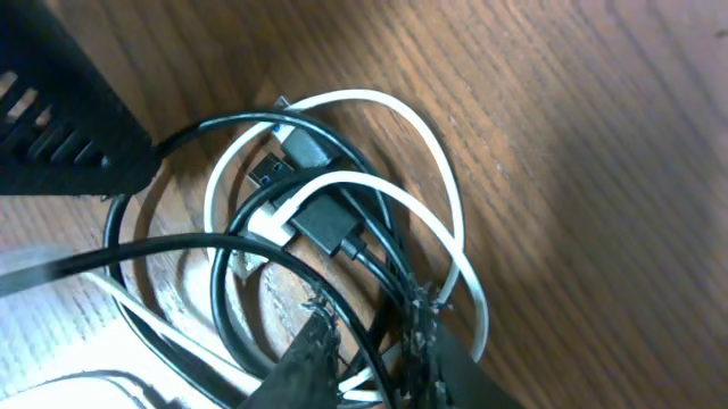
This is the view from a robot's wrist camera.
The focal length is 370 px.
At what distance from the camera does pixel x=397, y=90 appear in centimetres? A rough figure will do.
14
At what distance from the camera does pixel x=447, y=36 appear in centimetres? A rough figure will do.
14
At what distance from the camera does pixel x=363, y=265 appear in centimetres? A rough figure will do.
12
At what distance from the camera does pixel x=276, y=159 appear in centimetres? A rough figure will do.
13
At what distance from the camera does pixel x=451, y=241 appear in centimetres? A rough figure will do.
13
